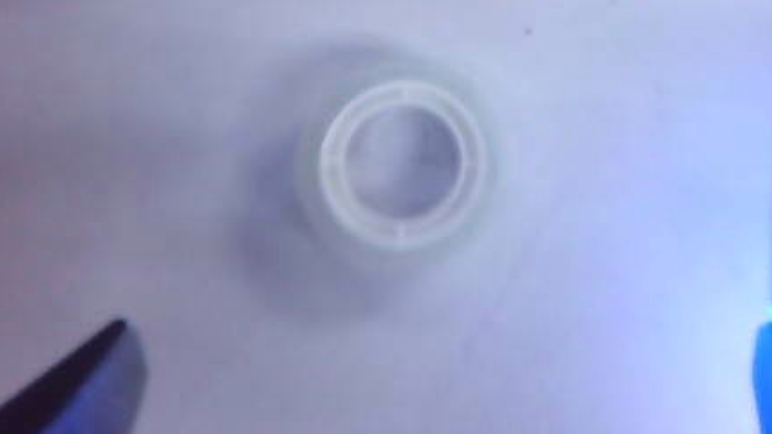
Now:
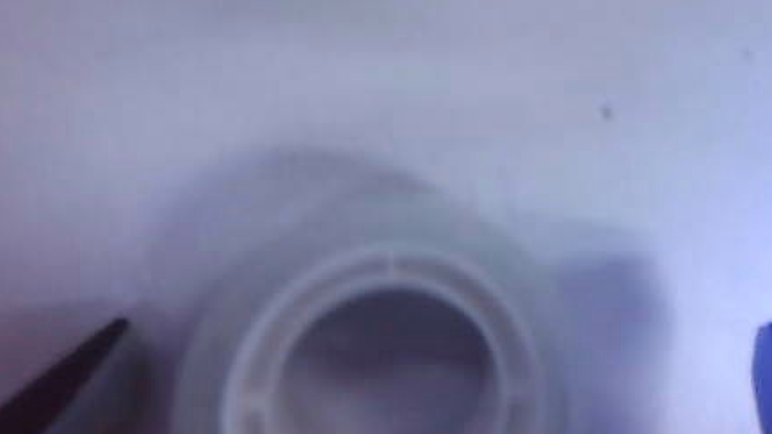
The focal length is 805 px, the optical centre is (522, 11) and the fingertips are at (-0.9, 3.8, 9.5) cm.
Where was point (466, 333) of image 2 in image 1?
[446, 133]
